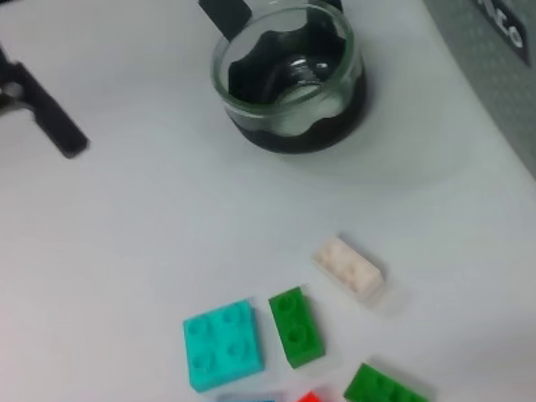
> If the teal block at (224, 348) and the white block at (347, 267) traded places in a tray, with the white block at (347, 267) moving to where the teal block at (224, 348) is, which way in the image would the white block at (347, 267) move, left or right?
Left.
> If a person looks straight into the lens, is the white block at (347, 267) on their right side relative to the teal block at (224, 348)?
No.
